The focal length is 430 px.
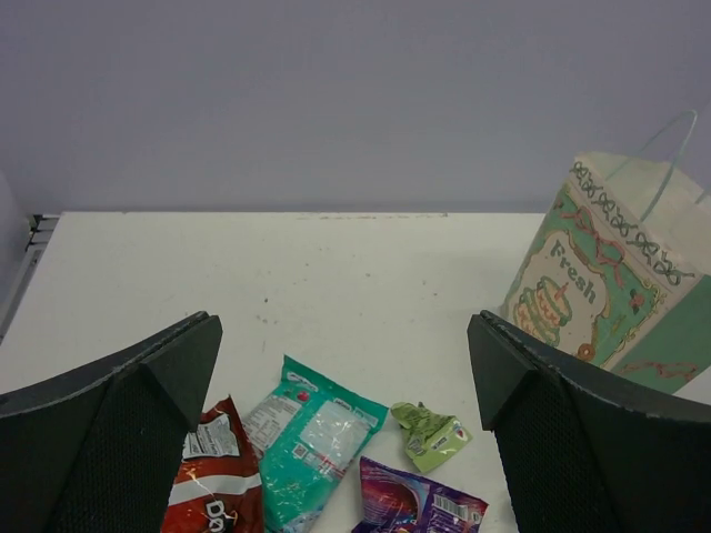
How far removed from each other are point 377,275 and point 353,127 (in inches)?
9.55

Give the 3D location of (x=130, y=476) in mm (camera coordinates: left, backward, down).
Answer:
(50, -93, 45)

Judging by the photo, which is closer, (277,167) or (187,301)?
(187,301)

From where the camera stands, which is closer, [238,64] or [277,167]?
[238,64]

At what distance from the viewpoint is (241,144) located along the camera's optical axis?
2.212 feet

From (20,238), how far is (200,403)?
71.3 cm

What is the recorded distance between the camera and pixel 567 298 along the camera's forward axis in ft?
1.677

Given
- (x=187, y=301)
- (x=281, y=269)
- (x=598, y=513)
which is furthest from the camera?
(x=281, y=269)

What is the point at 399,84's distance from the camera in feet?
2.181

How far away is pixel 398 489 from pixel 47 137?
0.649 metres

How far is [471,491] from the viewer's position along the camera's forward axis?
461 mm

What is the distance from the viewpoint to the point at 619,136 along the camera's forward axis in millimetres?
832

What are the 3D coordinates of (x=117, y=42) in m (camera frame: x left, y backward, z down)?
(0.312, -0.544, -0.289)

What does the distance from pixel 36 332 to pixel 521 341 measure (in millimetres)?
604

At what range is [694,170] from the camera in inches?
33.34

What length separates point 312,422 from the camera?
1.490ft

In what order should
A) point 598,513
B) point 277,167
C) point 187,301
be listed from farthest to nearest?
point 277,167 > point 187,301 > point 598,513

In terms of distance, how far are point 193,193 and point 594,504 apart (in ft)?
2.404

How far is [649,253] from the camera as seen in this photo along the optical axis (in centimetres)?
39.3

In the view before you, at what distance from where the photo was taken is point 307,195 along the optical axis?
30.09 inches

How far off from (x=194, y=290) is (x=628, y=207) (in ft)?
1.759

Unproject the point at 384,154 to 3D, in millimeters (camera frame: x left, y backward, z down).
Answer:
(-38, -743, -198)
